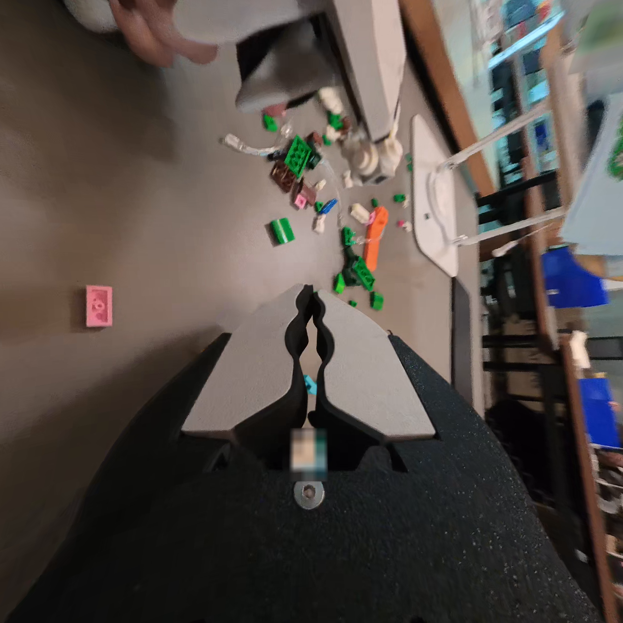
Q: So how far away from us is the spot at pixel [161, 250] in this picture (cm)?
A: about 12.8 cm
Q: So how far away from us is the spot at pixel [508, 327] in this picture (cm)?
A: about 321.4 cm
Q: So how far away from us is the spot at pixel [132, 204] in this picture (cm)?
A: about 12.2 cm
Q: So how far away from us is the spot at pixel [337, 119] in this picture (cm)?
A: about 24.3 cm
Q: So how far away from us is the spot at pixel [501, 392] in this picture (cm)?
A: about 333.9 cm
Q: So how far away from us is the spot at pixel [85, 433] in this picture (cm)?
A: about 10.1 cm
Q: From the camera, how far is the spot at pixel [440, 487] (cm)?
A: about 5.1 cm
